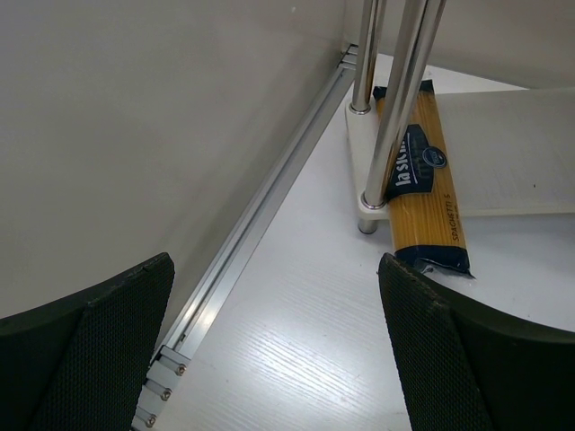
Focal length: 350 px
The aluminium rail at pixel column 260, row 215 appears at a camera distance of 50.2cm.
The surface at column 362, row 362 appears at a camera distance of 39.2cm.
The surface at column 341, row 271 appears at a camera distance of 44.9cm.
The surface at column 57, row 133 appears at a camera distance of 23.9cm.
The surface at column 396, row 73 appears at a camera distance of 26.8cm.
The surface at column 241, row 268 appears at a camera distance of 46.1cm.
